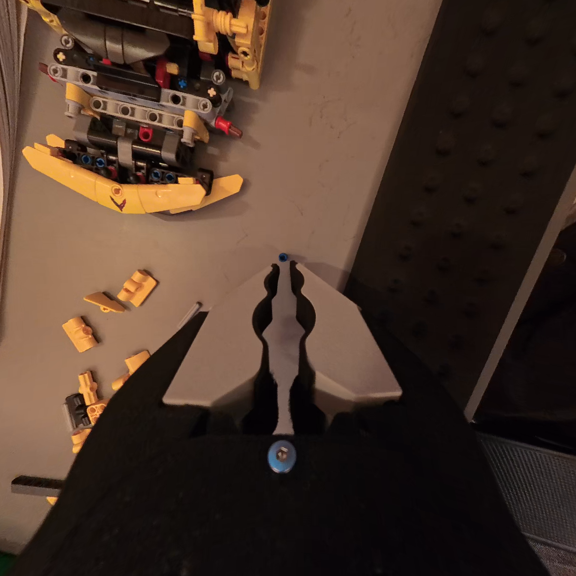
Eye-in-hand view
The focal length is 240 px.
How far away does the spot at [507, 448] sit from the point where this was shot?
a: 0.214 meters
b: 1.707 meters
c: 0.427 meters
d: 0.854 meters
a

The spot at [48, 525] and the grey table at [311, 156]: which of them is farther from the lens?
a: the grey table at [311, 156]
b: the spot at [48, 525]
a

What's the distance between the small blue pin at [282, 257] and the grey table at [311, 156]?
a: 0.018 meters
b: 0.029 meters
c: 0.045 meters
d: 0.071 meters
d

From this vantage point, how far off is the small blue pin at [282, 257]?
a: 0.256 meters
b: 0.160 meters
c: 0.410 meters
b

Kindly provide the distance between the spot at [285, 117] and the spot at [122, 281].
a: 0.159 meters
b: 0.020 meters
c: 0.080 meters
d: 0.040 meters
a

Tell me if the spot at [80, 223] is nearer to the camera than 0.1 meters.
a: Yes
b: No
b

How far is the spot at [285, 117] from me, looking through this camera?
a: 0.158 meters
b: 0.099 meters
c: 0.062 meters
a

